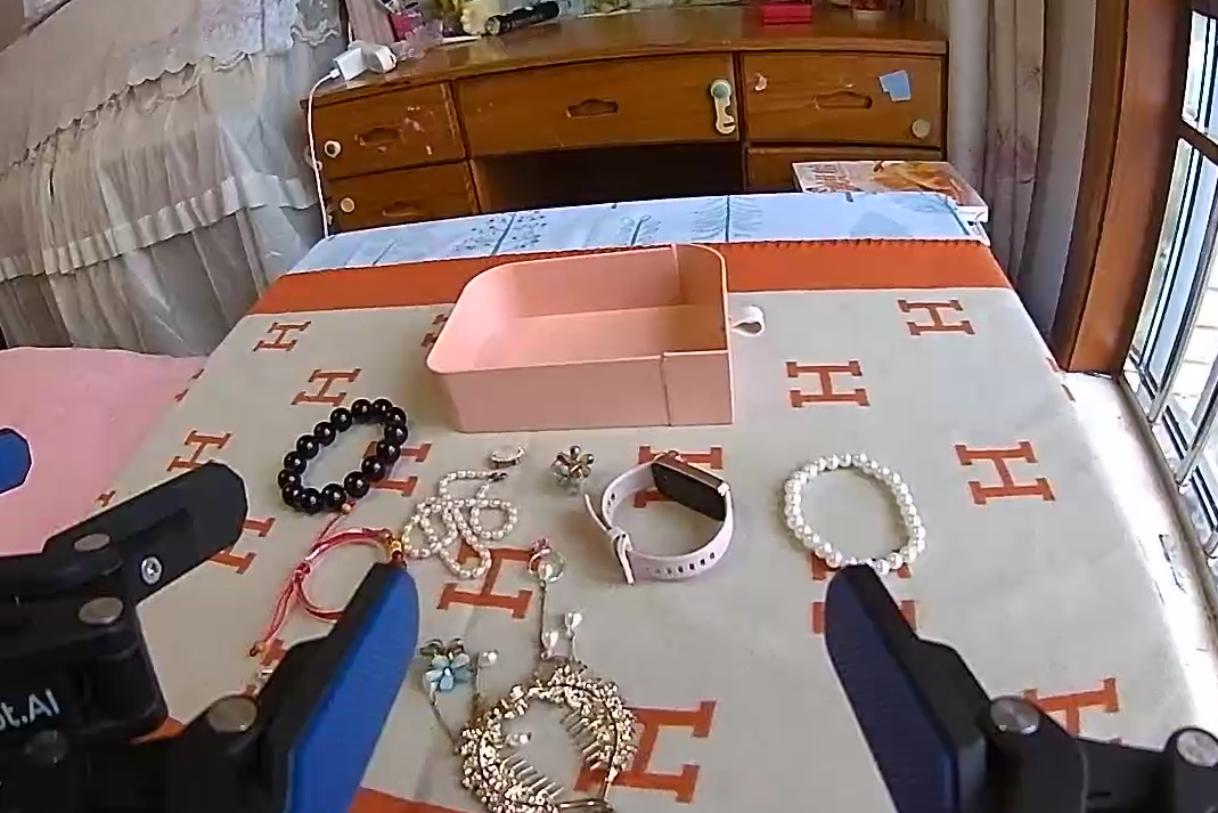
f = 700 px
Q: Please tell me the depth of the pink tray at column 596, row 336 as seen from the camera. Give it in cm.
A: ~47.9 cm
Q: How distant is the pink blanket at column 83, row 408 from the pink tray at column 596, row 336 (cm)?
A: ~81.9 cm
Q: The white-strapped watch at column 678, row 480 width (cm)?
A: ~6.2 cm
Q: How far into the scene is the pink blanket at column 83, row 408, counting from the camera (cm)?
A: ~78.5 cm
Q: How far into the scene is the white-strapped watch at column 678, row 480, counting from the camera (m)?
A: ~0.340 m
